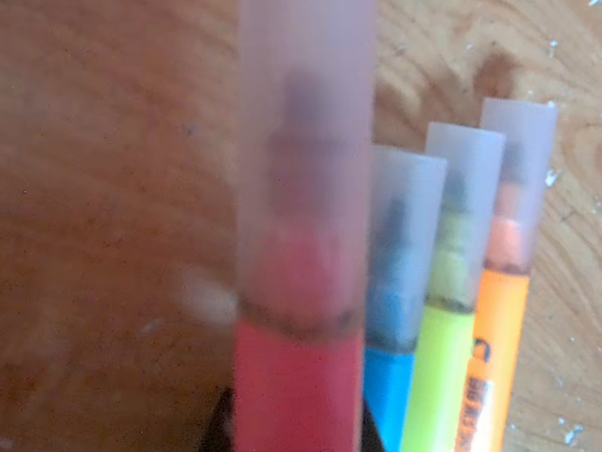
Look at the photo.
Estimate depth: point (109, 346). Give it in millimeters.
88 mm

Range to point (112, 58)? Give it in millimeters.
74 mm

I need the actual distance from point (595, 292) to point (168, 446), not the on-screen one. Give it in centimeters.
13.3 cm

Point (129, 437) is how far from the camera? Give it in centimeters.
9.5 cm

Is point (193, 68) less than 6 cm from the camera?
no

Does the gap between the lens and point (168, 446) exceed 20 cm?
no

